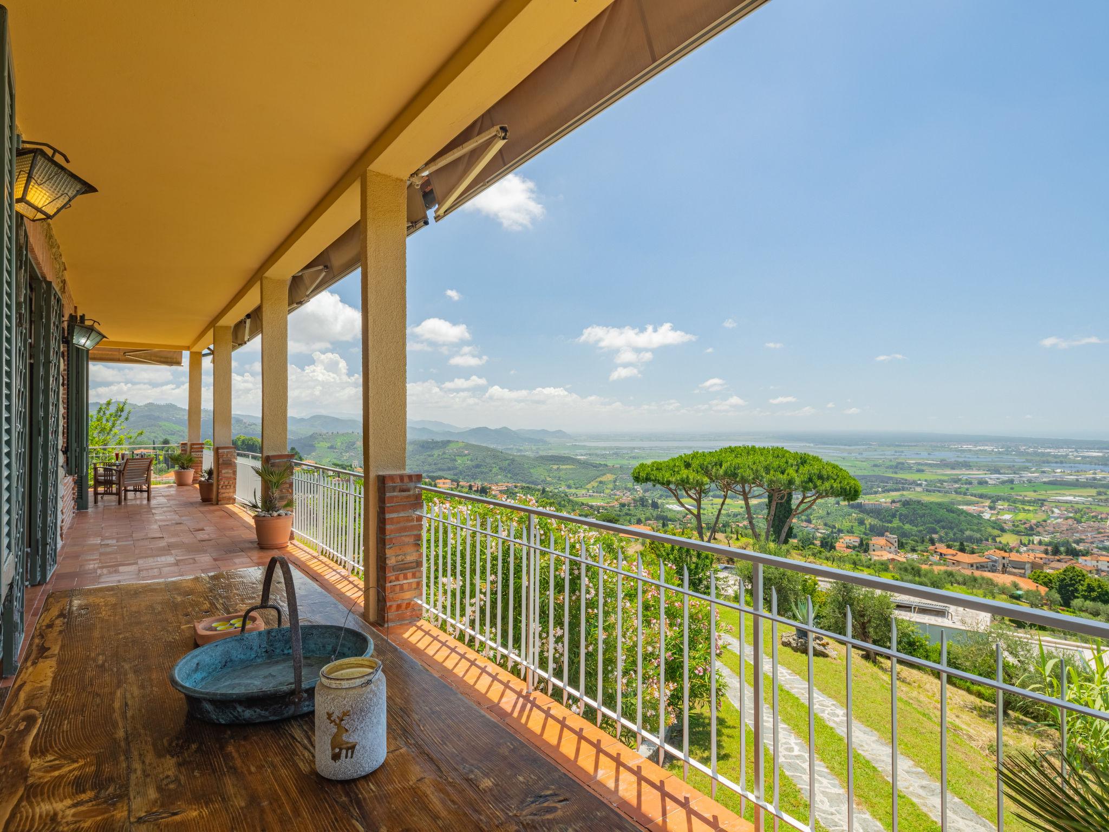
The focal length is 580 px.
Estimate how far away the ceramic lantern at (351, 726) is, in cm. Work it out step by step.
Edge pixels: (351, 657), (351, 779)
Real size ~ 17.7 cm
Size in pixels = 779 - 657 = 122 px
Depth = focal length * real size / size in pixels = 580 * 17.7 / 122 = 84.1 cm
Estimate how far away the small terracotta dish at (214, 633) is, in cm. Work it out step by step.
Edge pixels: (194, 637), (262, 619)
Real size ~ 16.5 cm
Size in pixels = sqrt((262 - 194)**2 + (637 - 619)**2) = 70 px
Depth = focal length * real size / size in pixels = 580 * 16.5 / 70 = 136.7 cm
